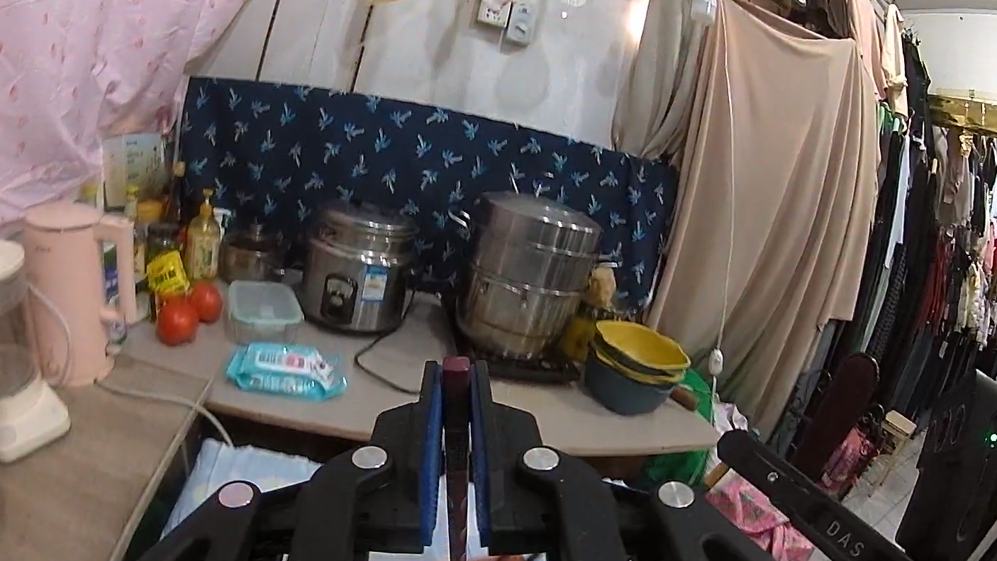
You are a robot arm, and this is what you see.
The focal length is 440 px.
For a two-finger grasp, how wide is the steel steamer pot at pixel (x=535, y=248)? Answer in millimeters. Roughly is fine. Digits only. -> 254
